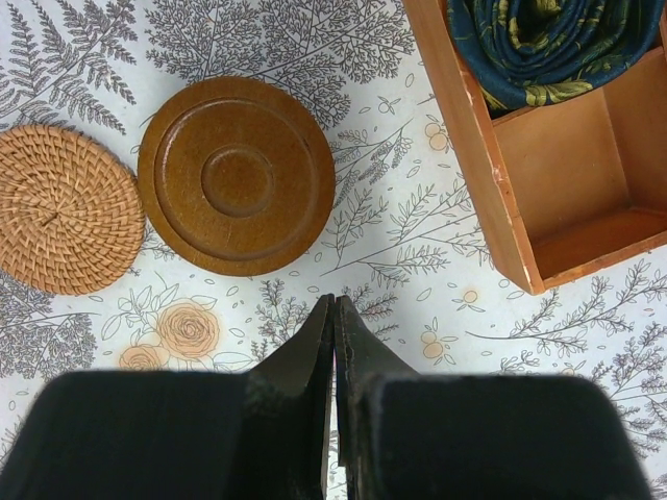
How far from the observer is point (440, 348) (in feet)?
0.87

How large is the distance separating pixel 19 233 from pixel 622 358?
385 millimetres

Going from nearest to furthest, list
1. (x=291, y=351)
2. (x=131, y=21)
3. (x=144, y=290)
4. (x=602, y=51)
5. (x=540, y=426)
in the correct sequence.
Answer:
(x=540, y=426) → (x=291, y=351) → (x=602, y=51) → (x=131, y=21) → (x=144, y=290)

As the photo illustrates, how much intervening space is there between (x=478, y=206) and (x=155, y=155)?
18.2 centimetres

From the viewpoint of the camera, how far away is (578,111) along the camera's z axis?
226mm

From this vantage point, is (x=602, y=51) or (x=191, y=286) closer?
(x=602, y=51)

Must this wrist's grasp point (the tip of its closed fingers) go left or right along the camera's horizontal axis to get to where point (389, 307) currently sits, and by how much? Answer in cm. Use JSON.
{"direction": "right", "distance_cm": 3.3}

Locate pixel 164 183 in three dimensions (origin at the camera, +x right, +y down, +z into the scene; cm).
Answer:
(-9.6, -3.9, 22.6)

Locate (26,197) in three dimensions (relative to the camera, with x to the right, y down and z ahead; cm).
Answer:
(-17.6, -3.3, 22.9)

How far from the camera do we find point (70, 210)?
0.23m

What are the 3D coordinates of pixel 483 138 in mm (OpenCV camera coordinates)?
(67, -53, 186)

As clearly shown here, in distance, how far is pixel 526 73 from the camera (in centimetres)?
17.6

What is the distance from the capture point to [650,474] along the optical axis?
0.29m

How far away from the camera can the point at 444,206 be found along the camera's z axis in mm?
242

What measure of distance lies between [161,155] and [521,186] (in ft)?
0.67

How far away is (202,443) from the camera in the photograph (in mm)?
31

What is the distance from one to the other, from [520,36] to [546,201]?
0.09 meters

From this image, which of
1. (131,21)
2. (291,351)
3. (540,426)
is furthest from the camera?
(131,21)

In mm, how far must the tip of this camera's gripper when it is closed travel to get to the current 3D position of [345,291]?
104

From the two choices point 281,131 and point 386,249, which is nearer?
point 281,131

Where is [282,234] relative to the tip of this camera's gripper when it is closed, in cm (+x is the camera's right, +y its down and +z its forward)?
(-3.0, -3.0, 8.5)

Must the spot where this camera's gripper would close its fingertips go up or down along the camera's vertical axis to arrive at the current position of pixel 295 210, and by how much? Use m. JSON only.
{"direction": "up", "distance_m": 0.043}

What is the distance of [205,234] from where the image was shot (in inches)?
9.19

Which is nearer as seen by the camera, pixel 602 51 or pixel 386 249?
pixel 602 51

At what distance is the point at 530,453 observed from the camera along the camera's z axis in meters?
0.03

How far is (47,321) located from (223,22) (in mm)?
210

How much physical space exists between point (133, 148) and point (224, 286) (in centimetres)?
9.5
